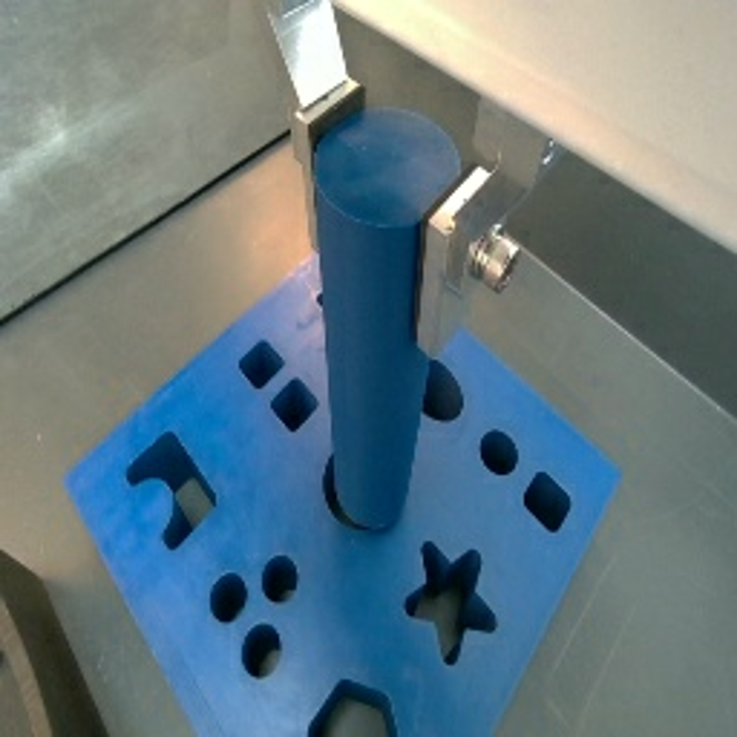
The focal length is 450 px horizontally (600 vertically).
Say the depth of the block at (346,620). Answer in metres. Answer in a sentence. From where the picture was taken, the block at (346,620) is about 0.219 m away.
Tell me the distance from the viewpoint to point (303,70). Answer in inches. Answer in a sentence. Seen from the camera, point (303,70) lies at a depth of 4.7 in.
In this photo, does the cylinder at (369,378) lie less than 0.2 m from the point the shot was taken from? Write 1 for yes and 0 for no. 1
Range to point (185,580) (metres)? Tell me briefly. Point (185,580) is at a depth of 0.225 m.
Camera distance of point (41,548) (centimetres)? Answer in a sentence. Seen from the camera, point (41,548) lies at a depth of 27.9 cm.
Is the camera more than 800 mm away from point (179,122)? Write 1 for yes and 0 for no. 0
